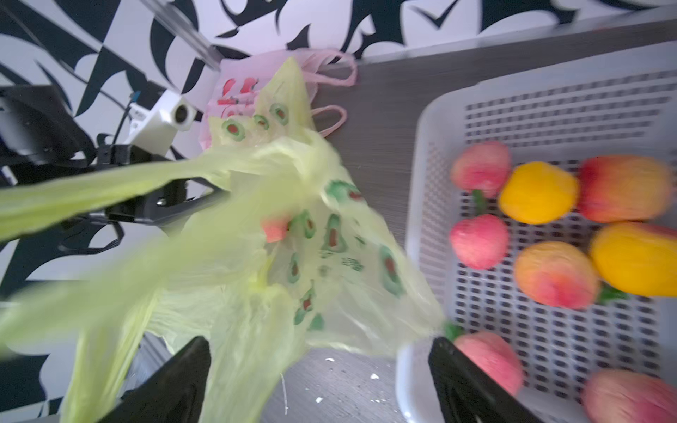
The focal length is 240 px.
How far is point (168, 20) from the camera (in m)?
0.591
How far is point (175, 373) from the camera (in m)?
0.070
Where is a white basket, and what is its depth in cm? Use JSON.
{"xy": [569, 112], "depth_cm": 25.2}
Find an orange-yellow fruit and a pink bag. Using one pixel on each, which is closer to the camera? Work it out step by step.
Orange-yellow fruit: pixel (555, 275), depth ~ 23.2 cm
Pink bag: pixel (248, 74), depth ~ 64.6 cm
Compare the depths: 23.2 < 64.6
Closer: orange-yellow fruit
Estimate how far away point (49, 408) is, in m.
0.548
